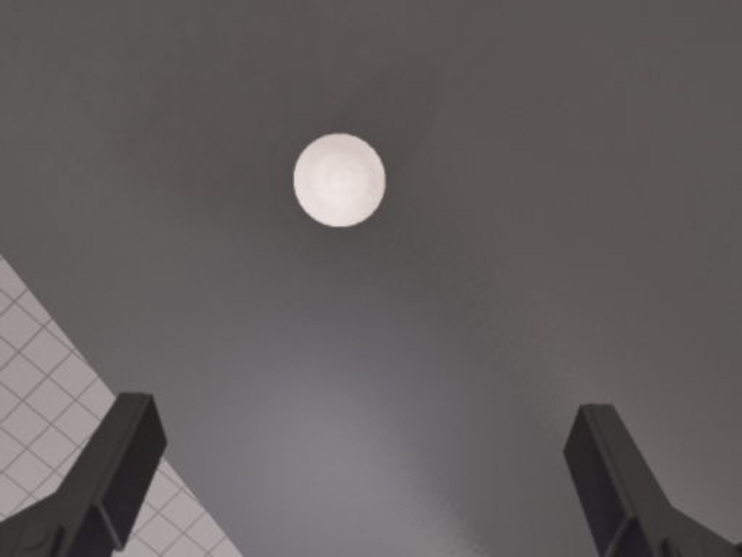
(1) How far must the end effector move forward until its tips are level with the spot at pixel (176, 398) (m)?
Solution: 0.09m.
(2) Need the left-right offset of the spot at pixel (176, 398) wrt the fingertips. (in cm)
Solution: Left 10cm.
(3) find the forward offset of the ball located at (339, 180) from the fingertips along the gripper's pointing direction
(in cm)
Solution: 11cm.
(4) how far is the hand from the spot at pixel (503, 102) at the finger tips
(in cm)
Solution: 18cm.
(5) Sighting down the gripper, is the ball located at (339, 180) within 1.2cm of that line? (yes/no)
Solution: No.
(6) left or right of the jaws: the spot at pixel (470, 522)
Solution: Right.
